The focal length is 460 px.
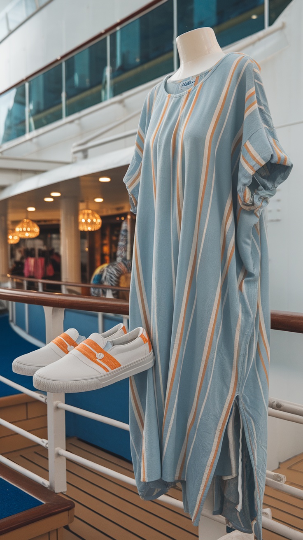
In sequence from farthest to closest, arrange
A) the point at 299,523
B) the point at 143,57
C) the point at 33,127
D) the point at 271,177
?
the point at 33,127, the point at 143,57, the point at 299,523, the point at 271,177

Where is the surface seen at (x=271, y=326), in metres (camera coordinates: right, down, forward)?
(0.28, 0.13, 1.05)

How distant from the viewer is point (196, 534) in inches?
69.2

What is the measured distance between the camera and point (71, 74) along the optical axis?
21.7 feet

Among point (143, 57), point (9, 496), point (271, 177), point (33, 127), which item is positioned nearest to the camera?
point (271, 177)

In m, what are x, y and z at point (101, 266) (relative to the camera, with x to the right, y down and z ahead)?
(-0.61, -0.04, 5.62)

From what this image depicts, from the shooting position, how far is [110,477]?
2.24m

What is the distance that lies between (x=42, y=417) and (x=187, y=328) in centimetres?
218

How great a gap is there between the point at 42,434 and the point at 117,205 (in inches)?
280

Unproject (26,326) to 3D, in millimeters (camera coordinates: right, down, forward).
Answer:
(-1145, 519, 4199)

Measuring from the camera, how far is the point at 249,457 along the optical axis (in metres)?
0.86

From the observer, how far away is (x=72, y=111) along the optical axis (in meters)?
6.94

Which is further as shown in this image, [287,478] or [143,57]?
[143,57]

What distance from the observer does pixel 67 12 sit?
26.5 feet

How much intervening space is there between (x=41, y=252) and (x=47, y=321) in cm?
1373

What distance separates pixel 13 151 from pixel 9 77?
7.62 feet

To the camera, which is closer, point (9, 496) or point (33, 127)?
point (9, 496)

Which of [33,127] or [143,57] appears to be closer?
[143,57]

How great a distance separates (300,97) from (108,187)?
3.98 m

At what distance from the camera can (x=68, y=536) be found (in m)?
1.71

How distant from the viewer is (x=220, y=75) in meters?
0.89

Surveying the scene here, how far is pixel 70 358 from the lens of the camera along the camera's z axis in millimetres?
826

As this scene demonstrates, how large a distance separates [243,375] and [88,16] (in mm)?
8164
